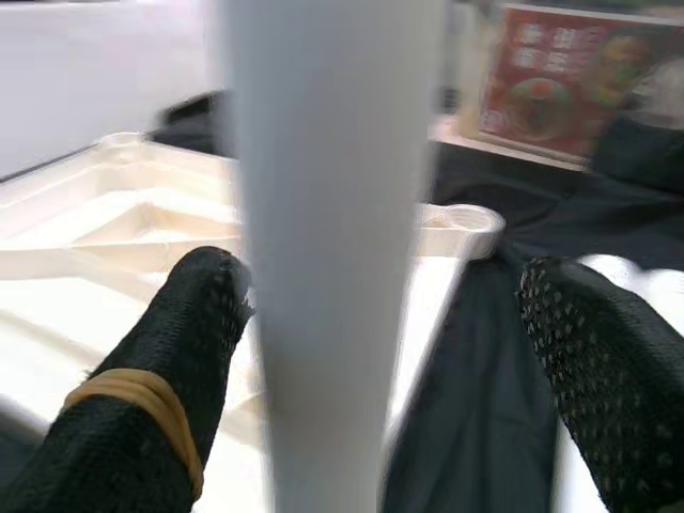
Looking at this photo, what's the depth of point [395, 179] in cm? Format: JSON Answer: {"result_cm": 6.9}
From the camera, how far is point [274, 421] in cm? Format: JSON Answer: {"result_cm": 9.4}
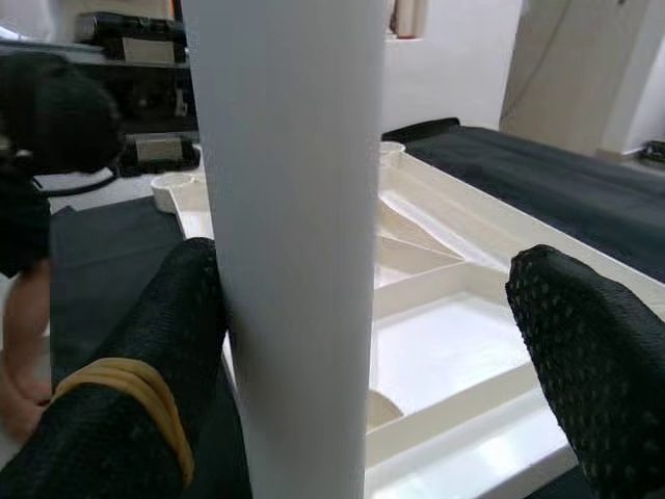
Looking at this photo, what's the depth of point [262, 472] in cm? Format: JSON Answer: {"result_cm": 9.8}
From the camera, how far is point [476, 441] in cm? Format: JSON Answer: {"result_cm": 23.4}
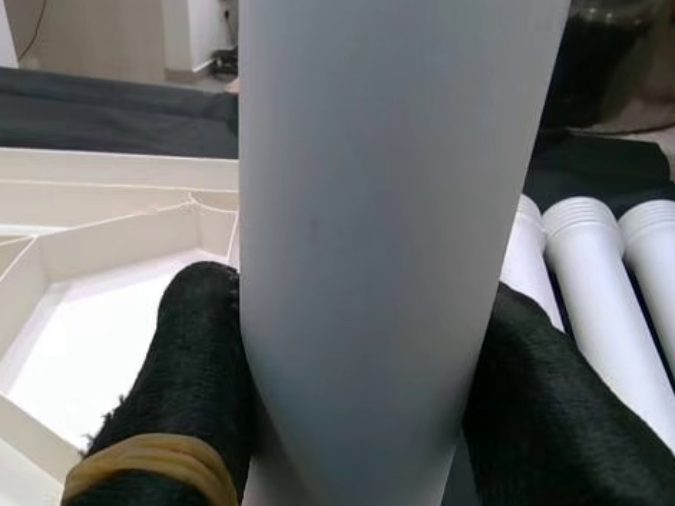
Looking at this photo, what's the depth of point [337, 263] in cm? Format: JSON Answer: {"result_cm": 6.1}
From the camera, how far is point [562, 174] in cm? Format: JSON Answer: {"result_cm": 46.3}
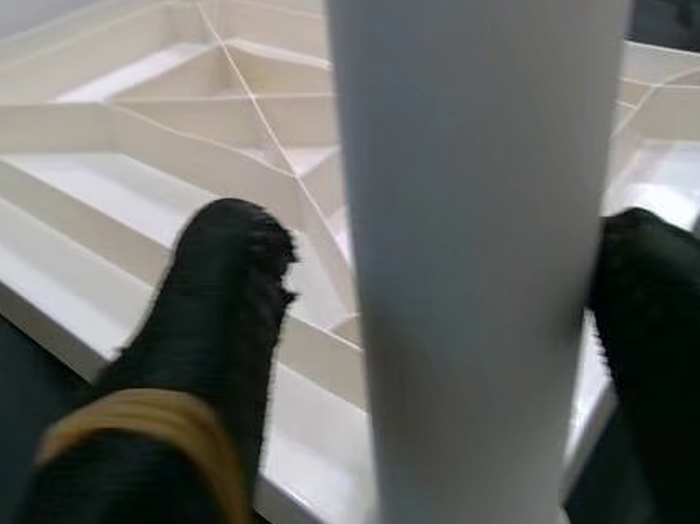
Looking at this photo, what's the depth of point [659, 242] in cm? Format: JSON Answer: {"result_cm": 8.2}
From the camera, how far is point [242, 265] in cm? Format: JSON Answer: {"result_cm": 8.2}
